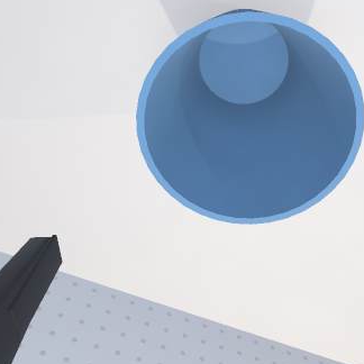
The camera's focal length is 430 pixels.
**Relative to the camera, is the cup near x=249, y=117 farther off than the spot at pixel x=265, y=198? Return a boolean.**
true

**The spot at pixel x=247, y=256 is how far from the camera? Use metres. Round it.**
about 0.33m

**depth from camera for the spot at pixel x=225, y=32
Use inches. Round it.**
about 10in

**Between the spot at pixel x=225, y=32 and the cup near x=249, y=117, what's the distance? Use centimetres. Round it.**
about 5cm

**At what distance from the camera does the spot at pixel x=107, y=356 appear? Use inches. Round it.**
about 17in

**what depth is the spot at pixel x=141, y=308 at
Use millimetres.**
about 492mm

